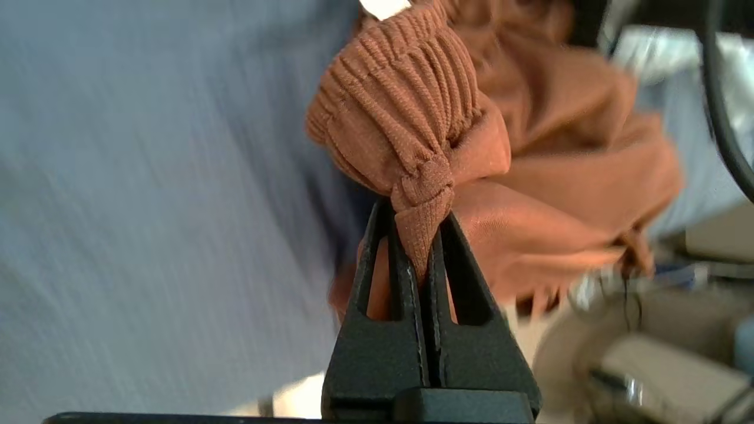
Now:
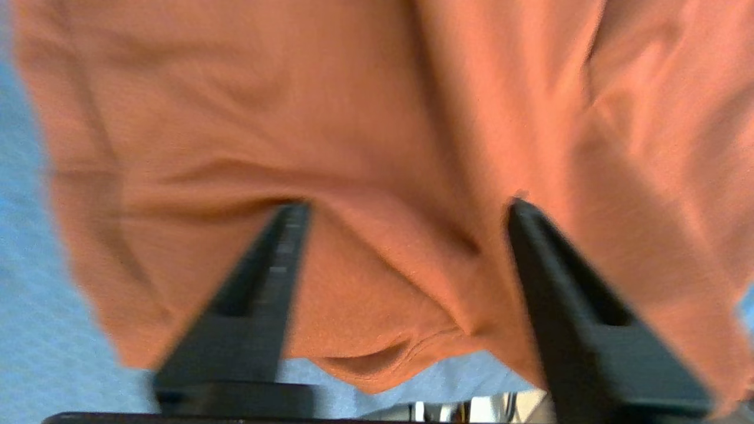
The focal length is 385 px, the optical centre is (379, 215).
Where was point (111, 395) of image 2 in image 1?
[149, 379]
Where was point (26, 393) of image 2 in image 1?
[85, 392]
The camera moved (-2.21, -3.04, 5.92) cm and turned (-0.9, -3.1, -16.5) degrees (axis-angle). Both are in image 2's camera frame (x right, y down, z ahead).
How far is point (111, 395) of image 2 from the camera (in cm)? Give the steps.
Match in image 1: (149, 379)
Lens distortion: small
Corrected for the turn = (149, 379) rotated by (0.9, 3.1, 16.5) degrees = (143, 301)
Disparity in y = 301 - 395 = -94 px
Pixels from centre = 301 - 215 = 86 px
Depth = (focal length * move down - pixels from centre * move ahead) / disparity = (385 * (-3.04) - 86 * 5.92) / (-94) = (-1170.4 - 509.12) / (-94) = -1679.52 / (-94) = 17.9 cm
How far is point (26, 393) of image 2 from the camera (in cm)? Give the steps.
Match in image 1: (85, 392)
Lens distortion: small
Corrected for the turn = (85, 392) rotated by (0.9, 3.1, 16.5) degrees = (83, 294)
Disparity in y = 294 - 393 = -99 px
Pixels from centre = 294 - 215 = 79 px
Depth = (focal length * move down - pixels from centre * move ahead) / disparity = (385 * (-3.04) - 79 * 5.92) / (-99) = (-1170.4 - 467.68) / (-99) = -1638.08 / (-99) = 16.5 cm
